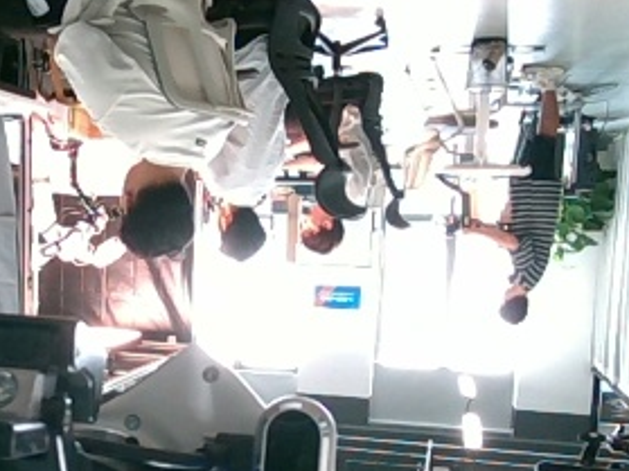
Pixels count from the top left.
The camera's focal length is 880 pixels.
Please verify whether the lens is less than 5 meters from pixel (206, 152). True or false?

True.

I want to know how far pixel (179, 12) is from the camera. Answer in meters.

1.81 meters.

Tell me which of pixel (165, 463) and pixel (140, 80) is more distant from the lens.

Pixel (140, 80).

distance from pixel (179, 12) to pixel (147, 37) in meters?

0.09 meters.

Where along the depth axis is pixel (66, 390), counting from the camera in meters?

0.28 meters.

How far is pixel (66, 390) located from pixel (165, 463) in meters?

0.04 meters.

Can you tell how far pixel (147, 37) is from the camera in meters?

1.85 meters.

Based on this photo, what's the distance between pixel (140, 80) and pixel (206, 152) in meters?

0.22 meters.

